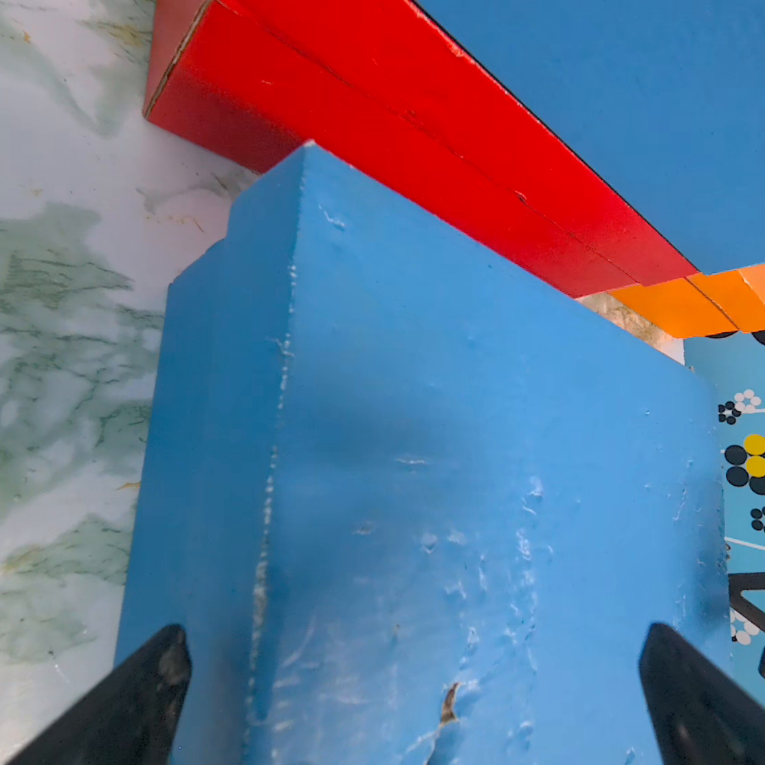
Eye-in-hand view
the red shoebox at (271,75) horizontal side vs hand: Left
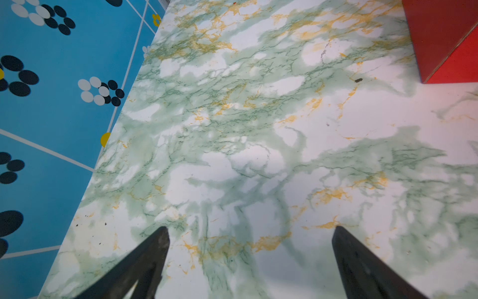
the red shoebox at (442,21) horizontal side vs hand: Right
